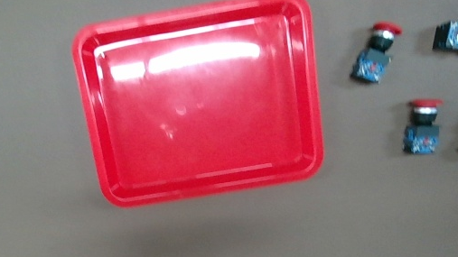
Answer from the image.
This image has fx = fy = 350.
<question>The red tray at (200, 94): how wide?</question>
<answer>Best guess: 0.328 meters.</answer>
